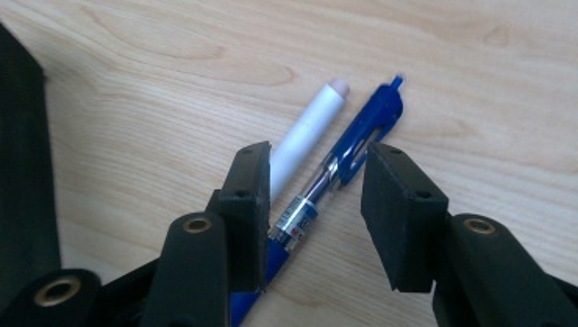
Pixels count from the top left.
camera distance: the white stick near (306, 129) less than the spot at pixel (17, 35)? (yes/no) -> yes
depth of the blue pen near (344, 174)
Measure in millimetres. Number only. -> 141
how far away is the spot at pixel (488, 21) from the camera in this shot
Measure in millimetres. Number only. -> 176
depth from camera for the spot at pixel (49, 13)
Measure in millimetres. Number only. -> 200
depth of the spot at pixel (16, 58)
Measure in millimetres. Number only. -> 155
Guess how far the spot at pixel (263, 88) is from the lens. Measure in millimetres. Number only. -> 169
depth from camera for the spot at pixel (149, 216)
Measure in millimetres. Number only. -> 146
